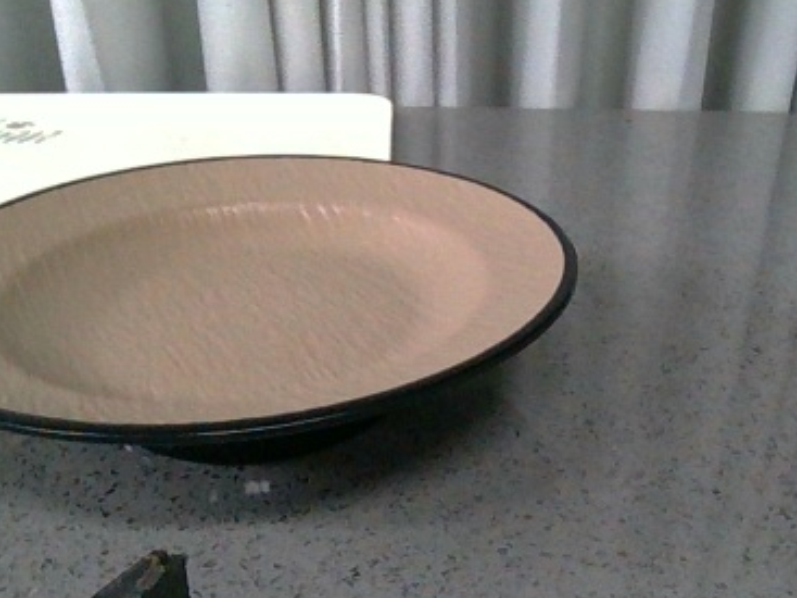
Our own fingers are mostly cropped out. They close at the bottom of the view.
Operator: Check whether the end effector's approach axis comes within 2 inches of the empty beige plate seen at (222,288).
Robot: no
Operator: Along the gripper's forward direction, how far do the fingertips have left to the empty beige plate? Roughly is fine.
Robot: Still 9 inches.
